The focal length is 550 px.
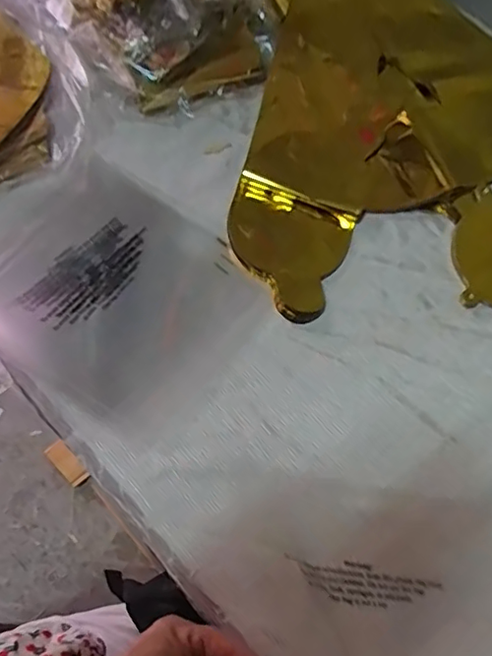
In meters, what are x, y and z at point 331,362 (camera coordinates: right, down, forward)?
(0.068, 0.031, 0.447)

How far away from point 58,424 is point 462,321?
337mm

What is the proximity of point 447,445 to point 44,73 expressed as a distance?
0.489 meters

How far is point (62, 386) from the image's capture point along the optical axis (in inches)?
16.03

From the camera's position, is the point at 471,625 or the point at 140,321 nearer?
the point at 471,625

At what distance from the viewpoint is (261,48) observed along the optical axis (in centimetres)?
60.2

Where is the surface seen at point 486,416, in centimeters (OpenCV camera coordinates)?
(18.8, 7.2, 43.2)

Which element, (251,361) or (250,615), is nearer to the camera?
(250,615)

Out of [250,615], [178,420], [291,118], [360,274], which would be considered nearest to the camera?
[250,615]

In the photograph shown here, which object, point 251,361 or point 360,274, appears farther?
point 360,274

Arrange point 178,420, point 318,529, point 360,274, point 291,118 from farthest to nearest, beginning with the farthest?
point 291,118, point 360,274, point 178,420, point 318,529

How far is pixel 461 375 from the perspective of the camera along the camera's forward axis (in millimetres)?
454

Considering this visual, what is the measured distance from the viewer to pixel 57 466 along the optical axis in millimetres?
1118

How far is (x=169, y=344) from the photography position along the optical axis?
43.5cm

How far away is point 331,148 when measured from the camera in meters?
0.562

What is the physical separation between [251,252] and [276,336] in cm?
8.4

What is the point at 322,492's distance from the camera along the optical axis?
37.8cm

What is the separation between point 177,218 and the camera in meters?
0.511

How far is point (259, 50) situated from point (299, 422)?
376 mm

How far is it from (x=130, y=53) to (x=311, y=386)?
332mm

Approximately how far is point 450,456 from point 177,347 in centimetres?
22.3

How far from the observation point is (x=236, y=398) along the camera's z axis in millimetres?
416

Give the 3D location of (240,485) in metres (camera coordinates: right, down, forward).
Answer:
(-0.004, 0.112, 0.374)
